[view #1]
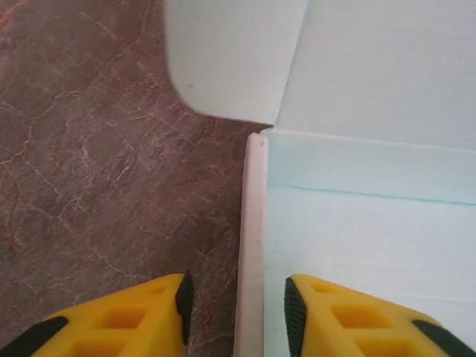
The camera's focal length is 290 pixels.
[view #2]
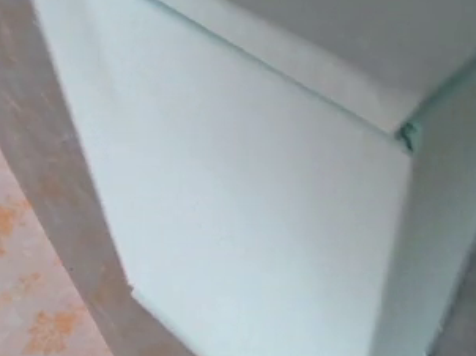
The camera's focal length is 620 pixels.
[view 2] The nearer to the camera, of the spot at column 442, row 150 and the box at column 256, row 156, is the spot at column 442, row 150.
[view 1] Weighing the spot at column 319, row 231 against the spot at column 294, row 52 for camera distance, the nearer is the spot at column 294, row 52.
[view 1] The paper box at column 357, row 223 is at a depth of 136 millimetres.
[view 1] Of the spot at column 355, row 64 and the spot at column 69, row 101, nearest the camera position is the spot at column 355, row 64.
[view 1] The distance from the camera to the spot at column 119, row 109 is 136 millimetres.
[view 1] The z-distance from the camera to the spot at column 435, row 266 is 135 millimetres.
